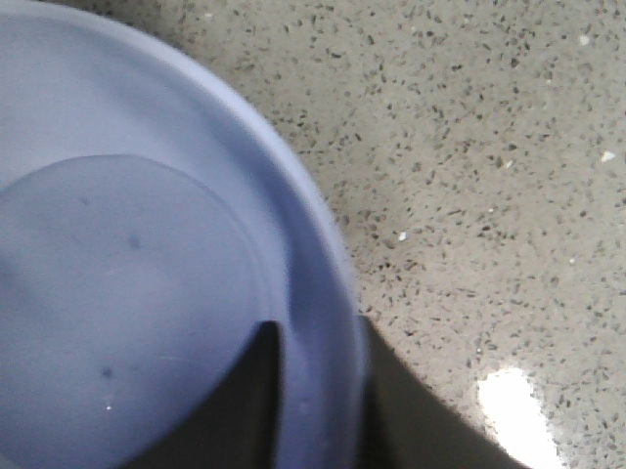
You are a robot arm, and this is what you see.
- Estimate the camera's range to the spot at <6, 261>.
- The depth is 157 millimeters.
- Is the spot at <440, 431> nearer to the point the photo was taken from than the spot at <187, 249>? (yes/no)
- yes
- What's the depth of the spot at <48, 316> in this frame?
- Roughly 159 millimeters from the viewpoint.
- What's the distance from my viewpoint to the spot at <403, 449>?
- It's 64 millimeters away.
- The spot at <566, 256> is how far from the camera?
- Roughly 168 millimeters.
